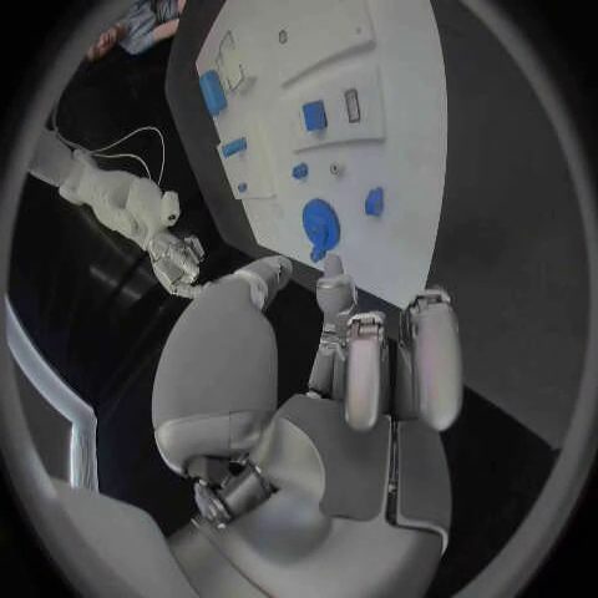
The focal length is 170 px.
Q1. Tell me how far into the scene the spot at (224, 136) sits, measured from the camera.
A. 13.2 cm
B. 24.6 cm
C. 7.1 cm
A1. B.

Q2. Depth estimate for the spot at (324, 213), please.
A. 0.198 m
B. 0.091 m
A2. A.

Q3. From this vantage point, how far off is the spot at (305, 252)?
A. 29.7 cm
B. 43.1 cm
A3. A.

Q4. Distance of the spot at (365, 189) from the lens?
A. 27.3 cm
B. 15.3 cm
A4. B.

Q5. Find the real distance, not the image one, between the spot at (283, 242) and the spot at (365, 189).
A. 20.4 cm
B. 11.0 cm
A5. A.

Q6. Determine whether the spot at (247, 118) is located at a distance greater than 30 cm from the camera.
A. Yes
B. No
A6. B.

